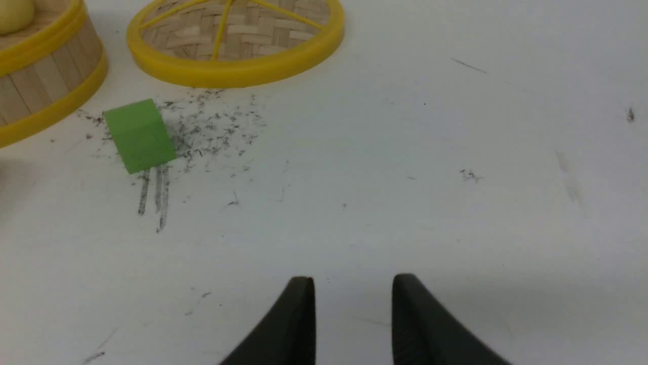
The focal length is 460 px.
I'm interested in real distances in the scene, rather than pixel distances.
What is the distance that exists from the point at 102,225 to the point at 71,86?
13.6 cm

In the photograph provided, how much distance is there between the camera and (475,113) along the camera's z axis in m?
0.322

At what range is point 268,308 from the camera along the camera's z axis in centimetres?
21.7

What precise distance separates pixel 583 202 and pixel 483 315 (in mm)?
101

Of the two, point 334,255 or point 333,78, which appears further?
point 333,78

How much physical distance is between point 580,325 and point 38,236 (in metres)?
0.280

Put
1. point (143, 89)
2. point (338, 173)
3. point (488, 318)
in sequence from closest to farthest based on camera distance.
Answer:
point (488, 318)
point (338, 173)
point (143, 89)

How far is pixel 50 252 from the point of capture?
24.9 cm

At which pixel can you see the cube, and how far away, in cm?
(138, 135), 27.8 cm

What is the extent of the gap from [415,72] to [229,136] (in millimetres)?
156

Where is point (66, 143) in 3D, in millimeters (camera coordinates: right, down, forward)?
(-175, -31, 316)

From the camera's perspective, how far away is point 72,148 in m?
0.311

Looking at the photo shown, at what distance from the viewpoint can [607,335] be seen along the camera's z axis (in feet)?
0.662

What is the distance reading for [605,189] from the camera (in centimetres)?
26.5

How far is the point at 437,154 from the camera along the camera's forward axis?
292mm

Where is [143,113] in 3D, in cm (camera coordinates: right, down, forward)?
(-11.0, -4.6, 28.3)

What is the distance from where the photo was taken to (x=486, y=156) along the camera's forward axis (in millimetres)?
289

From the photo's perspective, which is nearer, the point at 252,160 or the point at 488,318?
the point at 488,318
